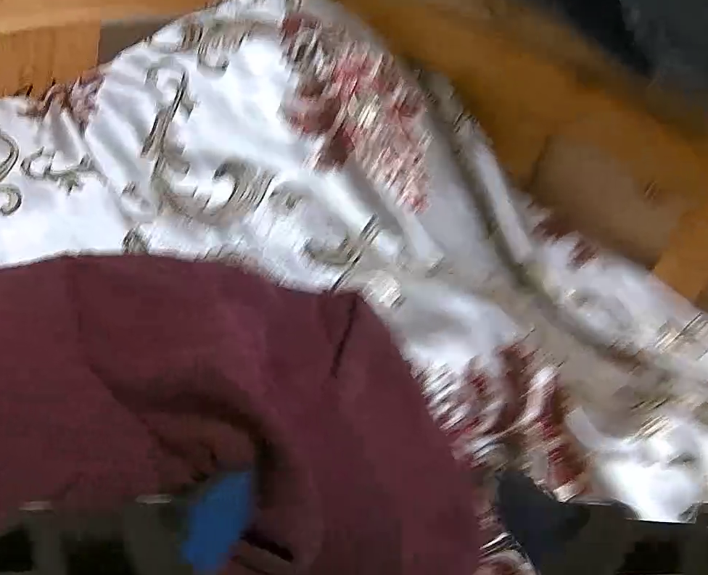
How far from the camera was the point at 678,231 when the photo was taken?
410mm

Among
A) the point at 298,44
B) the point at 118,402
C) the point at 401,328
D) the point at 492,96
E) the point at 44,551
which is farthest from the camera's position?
the point at 492,96

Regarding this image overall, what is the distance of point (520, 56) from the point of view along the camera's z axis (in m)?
0.449

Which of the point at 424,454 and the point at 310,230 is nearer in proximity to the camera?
the point at 424,454

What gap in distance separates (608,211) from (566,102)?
10.8 centimetres

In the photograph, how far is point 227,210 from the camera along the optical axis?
1.200ft

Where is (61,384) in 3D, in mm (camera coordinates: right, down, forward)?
(-154, 47, 251)

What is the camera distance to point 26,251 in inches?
12.02

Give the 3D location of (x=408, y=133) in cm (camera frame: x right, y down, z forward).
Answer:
(4.7, -13.6, 46.0)

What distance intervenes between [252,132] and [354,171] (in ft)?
0.271

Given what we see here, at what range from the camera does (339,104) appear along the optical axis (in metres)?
0.400

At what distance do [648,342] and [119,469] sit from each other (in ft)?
1.202

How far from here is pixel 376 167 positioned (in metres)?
0.403

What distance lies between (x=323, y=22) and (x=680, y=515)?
1.510 ft

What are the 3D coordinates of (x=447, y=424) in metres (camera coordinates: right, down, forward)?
(0.053, 0.078, 0.300)

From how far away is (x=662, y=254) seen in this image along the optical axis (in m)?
0.425

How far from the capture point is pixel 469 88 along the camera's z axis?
1.624 ft

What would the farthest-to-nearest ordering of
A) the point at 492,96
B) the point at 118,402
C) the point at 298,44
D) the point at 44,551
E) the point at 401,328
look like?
the point at 492,96 > the point at 298,44 > the point at 401,328 > the point at 118,402 > the point at 44,551

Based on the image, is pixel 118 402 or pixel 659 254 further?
pixel 659 254

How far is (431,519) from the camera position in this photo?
0.255m

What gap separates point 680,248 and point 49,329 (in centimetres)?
47.7

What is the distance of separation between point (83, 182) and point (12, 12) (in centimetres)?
20.6

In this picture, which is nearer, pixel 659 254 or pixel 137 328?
pixel 137 328
